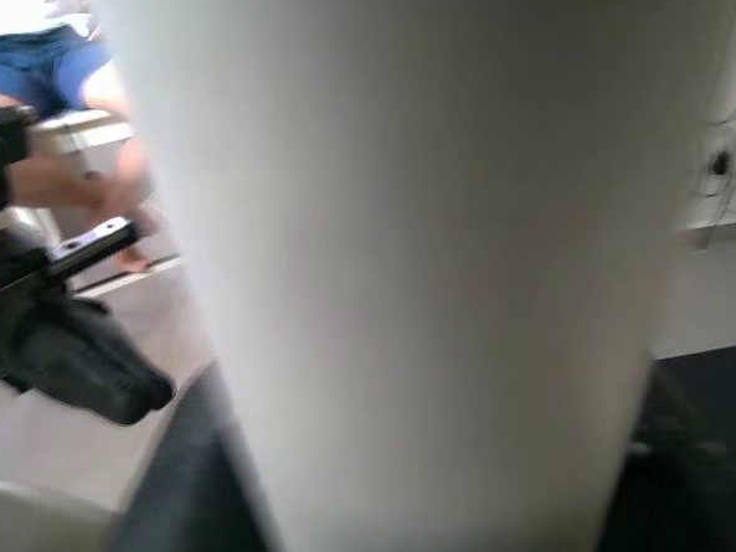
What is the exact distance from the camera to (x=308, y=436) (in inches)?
2.46

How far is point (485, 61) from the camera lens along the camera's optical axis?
0.043 meters

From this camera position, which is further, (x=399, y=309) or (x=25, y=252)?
(x=25, y=252)

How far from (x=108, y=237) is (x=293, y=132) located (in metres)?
0.200

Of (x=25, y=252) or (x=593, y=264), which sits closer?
(x=593, y=264)

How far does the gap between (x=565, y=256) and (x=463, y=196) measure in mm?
13

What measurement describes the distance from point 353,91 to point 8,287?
8.15 inches

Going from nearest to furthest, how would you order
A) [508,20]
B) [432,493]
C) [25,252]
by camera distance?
[508,20]
[432,493]
[25,252]

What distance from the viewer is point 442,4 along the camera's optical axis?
4.1cm

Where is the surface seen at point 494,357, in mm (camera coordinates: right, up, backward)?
(14, -9, -54)

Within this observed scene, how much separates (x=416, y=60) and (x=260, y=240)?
0.024 meters

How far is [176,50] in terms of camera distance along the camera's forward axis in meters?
0.044

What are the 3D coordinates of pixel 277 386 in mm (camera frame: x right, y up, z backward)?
(-11, -13, -61)

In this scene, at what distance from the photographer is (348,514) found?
6.7 centimetres

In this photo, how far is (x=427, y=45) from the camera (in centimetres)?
4.3

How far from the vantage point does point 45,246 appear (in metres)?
0.207

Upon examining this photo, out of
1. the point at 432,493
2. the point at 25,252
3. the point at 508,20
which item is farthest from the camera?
the point at 25,252

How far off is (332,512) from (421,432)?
20mm

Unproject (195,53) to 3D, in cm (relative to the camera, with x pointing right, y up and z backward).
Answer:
(-1.5, 2.0, -4.4)

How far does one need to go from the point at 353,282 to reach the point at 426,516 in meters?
0.035

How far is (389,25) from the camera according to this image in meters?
0.042

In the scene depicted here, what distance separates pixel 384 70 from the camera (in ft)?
0.143
